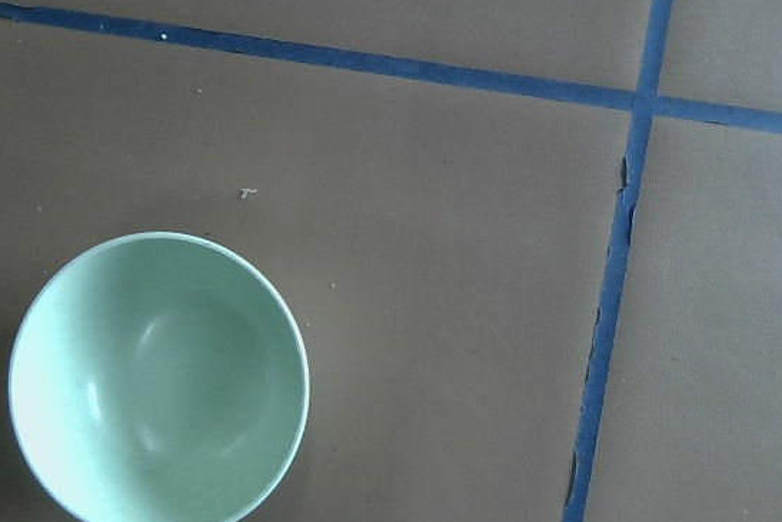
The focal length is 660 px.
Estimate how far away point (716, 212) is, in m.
0.329
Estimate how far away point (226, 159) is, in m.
0.348
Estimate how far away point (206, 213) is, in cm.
34.8
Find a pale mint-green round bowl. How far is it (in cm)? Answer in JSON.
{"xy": [160, 365], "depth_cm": 33.4}
